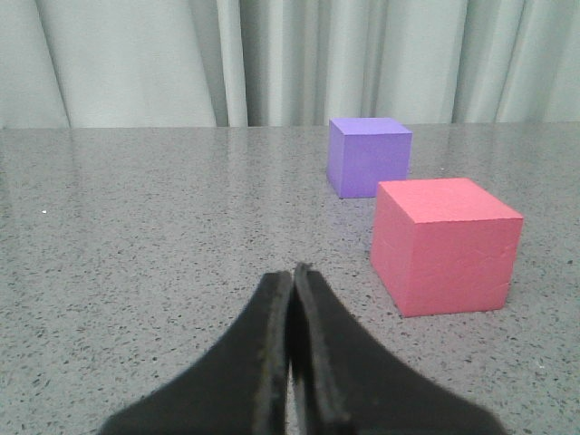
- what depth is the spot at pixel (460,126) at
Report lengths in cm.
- 65.2 cm
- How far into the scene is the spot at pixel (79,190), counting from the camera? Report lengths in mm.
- 409 mm
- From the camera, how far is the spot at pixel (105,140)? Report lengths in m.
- 0.557 m
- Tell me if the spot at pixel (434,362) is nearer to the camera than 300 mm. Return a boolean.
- True
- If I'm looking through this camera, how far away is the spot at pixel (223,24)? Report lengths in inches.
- 23.0 in
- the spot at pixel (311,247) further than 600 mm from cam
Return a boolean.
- False
